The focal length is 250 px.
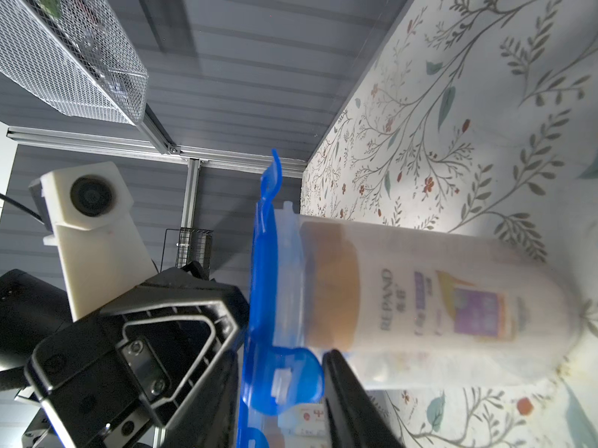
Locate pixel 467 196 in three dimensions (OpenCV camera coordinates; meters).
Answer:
(0.120, -0.019, 0.188)

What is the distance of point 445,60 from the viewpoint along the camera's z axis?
0.220 m

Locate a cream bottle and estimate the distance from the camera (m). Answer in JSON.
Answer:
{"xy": [440, 307], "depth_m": 0.110}

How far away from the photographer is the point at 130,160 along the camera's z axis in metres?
0.780

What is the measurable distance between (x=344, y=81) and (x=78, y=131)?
784 millimetres

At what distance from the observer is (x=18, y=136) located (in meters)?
0.698

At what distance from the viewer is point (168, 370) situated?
11.9 centimetres

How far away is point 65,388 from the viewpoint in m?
0.104

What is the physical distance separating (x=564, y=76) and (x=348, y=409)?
182mm

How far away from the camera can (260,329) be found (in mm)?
87

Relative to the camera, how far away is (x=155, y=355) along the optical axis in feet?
0.391

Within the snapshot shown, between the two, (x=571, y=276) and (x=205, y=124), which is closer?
(x=571, y=276)

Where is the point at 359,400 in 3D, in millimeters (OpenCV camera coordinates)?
(15, 41, 64)

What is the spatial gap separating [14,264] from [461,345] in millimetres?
1090

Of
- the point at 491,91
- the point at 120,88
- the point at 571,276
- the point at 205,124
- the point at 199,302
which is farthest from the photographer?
the point at 205,124

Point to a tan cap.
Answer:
[332, 286]

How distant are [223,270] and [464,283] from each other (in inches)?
30.77

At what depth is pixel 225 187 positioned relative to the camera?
839 millimetres

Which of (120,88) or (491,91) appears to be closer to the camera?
(491,91)
